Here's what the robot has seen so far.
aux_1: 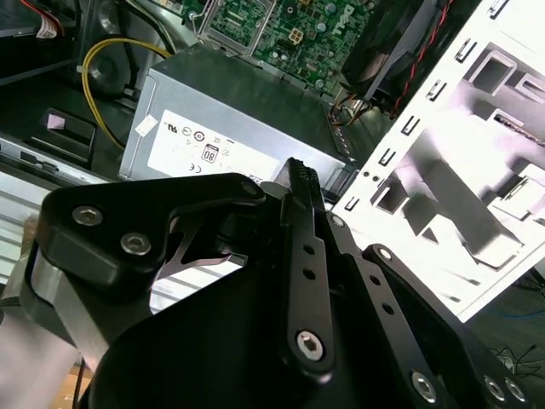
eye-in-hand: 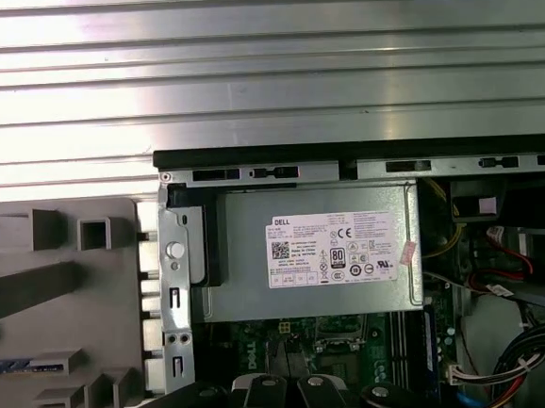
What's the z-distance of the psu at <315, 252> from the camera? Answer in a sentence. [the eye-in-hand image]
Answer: The camera is 22.5 centimetres from the psu at <315, 252>.
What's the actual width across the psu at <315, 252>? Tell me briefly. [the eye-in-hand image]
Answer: 9.0 centimetres
